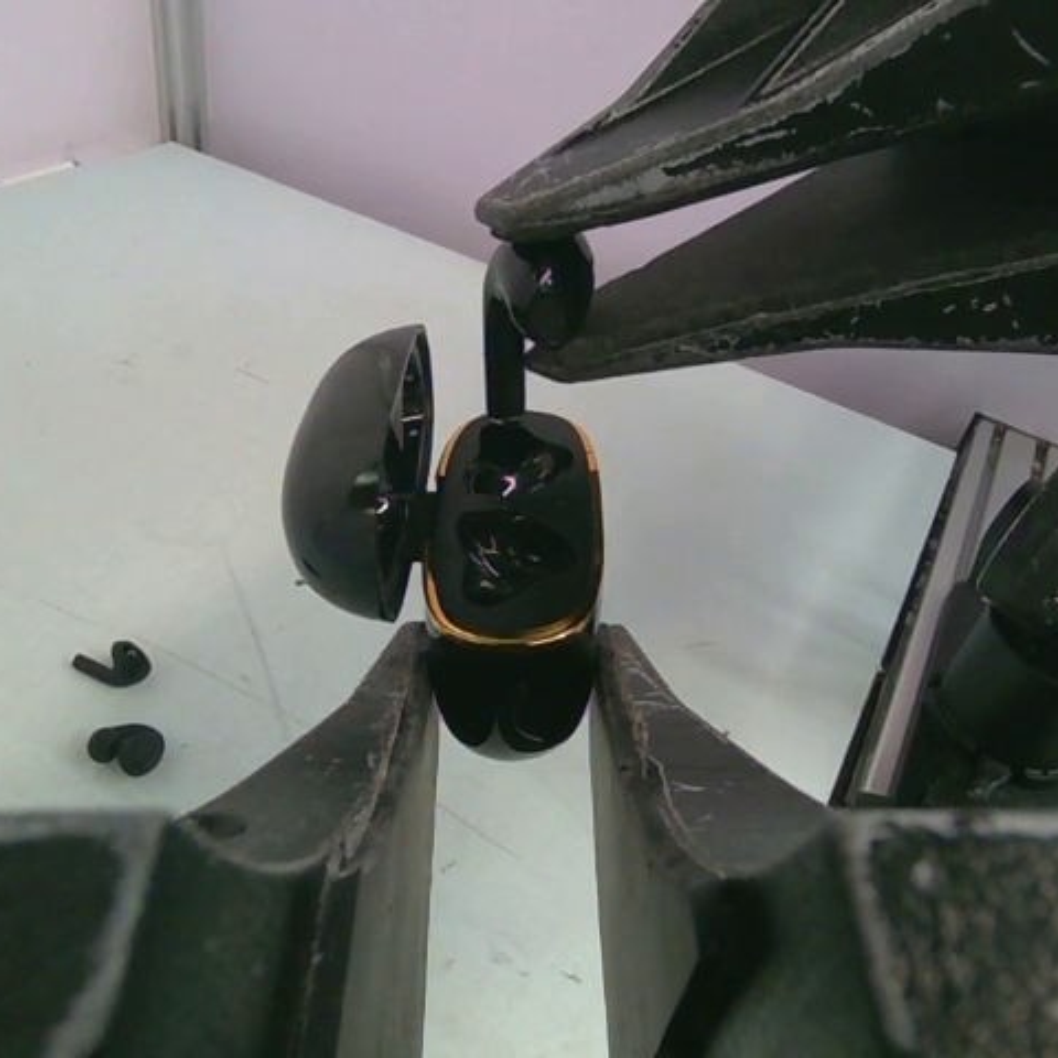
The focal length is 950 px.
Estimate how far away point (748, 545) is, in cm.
51.8
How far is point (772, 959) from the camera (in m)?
0.05
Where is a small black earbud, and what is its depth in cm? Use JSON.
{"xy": [126, 743], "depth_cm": 34.7}
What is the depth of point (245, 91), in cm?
81.8
